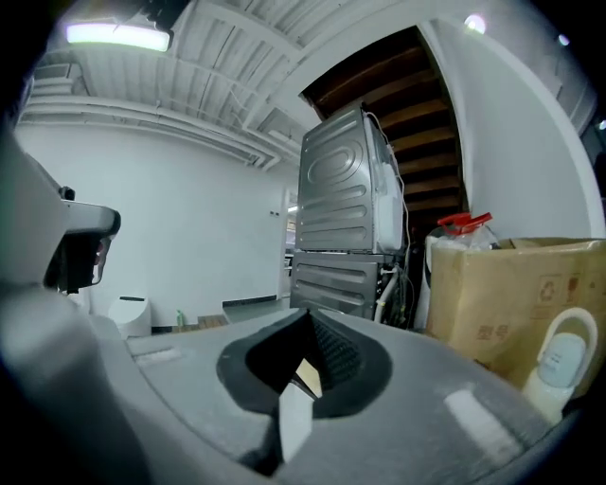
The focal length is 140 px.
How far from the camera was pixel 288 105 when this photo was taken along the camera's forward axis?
4.099 feet

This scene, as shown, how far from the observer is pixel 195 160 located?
1.590m

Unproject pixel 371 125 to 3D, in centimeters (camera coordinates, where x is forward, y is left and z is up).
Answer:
(64.7, -36.5, 61.7)

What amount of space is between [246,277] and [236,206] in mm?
1121

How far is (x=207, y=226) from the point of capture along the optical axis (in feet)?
5.718

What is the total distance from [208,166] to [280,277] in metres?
2.187

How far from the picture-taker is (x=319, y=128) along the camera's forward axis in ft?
2.730

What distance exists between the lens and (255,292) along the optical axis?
2.186m

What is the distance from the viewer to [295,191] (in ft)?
9.614

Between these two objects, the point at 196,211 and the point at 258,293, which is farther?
the point at 258,293

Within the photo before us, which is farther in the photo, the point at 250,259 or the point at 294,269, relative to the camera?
the point at 250,259

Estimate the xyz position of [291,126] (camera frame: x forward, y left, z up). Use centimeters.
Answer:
(170.5, 21.6, 151.3)

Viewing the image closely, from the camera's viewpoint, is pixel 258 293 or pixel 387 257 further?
pixel 258 293

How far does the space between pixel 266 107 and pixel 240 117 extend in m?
0.599

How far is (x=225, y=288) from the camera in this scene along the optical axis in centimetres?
185.8

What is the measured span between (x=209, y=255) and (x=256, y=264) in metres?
0.745

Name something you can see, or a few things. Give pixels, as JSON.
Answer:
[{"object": "bottle", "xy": [561, 365]}]

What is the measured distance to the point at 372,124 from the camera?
2.196ft
